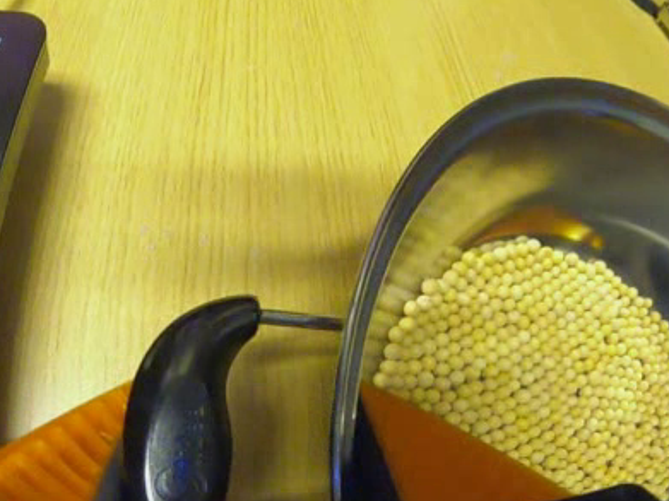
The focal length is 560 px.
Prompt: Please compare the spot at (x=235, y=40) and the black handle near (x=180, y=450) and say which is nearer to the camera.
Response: the black handle near (x=180, y=450)

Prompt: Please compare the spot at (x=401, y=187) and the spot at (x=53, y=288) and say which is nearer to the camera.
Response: the spot at (x=401, y=187)

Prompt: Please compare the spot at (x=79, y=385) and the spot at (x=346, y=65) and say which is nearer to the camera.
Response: the spot at (x=79, y=385)

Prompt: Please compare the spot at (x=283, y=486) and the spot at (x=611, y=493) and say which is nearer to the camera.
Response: the spot at (x=611, y=493)

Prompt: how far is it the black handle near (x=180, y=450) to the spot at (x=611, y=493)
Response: about 0.081 meters

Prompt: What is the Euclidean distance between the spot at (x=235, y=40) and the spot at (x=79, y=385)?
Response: about 0.198 meters

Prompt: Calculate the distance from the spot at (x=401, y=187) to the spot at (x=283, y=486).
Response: about 0.118 meters

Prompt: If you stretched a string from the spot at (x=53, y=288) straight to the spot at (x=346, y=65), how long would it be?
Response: about 0.188 meters

